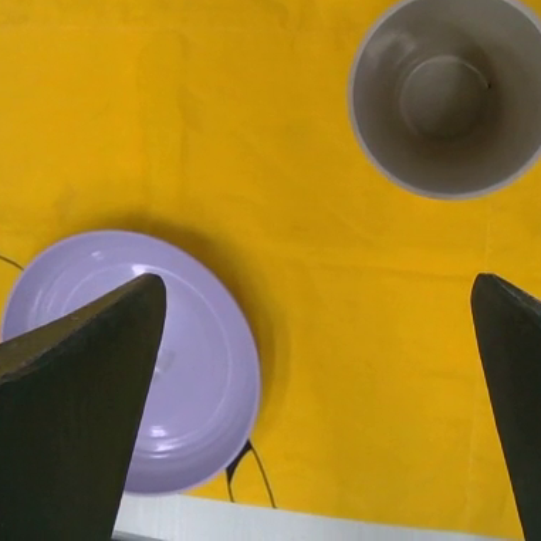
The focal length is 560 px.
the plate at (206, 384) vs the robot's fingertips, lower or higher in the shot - Lower.
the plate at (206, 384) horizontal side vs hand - Left.
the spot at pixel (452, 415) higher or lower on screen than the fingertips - Lower.
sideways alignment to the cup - 8.2 cm right.
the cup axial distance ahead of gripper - 20.3 cm.
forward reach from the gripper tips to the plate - 8.0 cm.
